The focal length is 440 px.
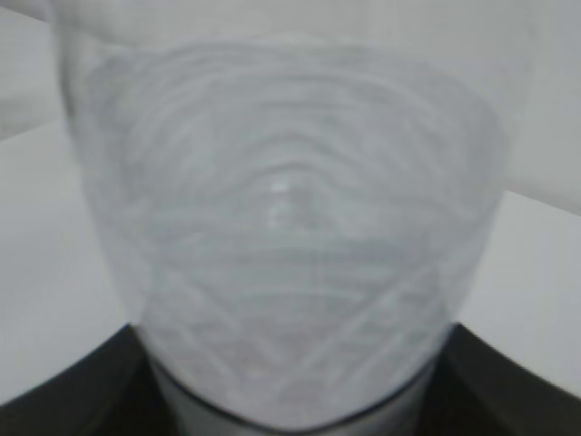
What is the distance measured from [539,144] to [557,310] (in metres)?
0.151

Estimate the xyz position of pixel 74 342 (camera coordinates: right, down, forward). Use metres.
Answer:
(-0.125, 0.081, 0.259)

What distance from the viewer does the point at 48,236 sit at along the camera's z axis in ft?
1.081

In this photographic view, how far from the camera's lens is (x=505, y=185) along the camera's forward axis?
0.420 meters

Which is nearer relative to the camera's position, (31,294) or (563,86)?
(31,294)

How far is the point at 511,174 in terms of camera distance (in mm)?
421

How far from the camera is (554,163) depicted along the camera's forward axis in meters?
0.392

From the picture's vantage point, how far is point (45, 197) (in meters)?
0.367

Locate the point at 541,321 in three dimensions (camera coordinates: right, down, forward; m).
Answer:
(0.168, 0.081, 0.303)

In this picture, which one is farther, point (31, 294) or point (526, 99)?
point (526, 99)

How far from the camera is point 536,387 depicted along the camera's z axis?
0.233 feet

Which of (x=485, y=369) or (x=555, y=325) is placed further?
(x=555, y=325)

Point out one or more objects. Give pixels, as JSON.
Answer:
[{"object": "bottle", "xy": [290, 209]}]

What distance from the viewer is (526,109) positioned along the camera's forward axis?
15.00 inches

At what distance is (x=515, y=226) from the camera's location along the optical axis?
1.270 ft

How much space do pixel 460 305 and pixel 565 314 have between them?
2.85 inches

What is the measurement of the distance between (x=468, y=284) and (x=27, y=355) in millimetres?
287

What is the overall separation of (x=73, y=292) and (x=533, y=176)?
0.389 metres
